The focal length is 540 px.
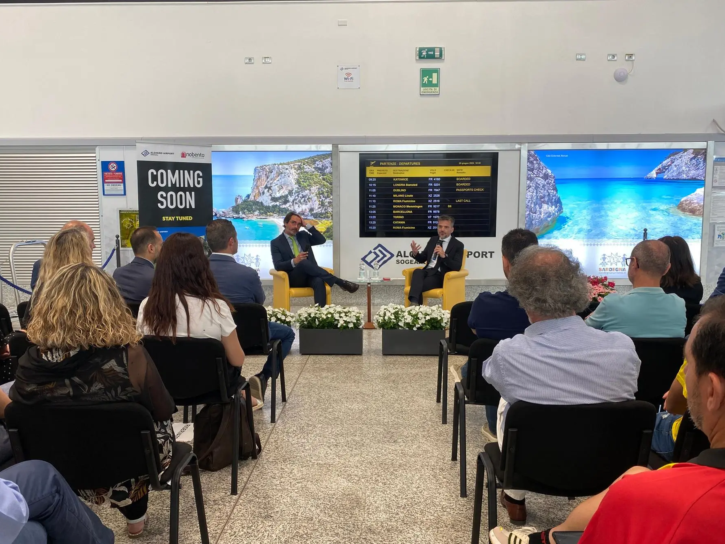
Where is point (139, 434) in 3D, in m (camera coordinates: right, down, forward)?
(-0.83, 0.61, 2.02)

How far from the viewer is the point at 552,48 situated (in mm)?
7819

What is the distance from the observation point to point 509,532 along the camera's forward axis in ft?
6.78

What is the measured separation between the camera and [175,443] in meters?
2.44

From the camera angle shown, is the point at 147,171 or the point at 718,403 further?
the point at 147,171

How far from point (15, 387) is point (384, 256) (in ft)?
21.3

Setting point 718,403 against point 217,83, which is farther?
point 217,83

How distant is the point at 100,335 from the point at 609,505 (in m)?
1.81

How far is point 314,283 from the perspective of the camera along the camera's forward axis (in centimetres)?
713

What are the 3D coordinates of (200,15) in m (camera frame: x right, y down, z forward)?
(-2.37, -3.76, 7.89)

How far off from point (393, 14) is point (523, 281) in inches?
264

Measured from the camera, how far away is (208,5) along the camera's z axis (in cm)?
786

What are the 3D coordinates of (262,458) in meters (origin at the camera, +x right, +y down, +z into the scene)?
(-0.64, 1.20, 3.44)

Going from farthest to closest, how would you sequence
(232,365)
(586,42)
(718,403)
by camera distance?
(586,42) > (232,365) > (718,403)

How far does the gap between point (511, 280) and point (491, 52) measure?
6.48m

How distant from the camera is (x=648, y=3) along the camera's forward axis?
769cm

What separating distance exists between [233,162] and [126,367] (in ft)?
21.6

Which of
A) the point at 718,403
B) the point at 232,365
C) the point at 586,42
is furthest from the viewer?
the point at 586,42

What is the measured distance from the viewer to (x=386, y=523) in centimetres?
272

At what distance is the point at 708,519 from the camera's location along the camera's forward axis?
94cm

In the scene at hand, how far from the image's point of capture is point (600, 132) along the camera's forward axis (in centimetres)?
798

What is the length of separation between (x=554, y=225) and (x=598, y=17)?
9.98 ft
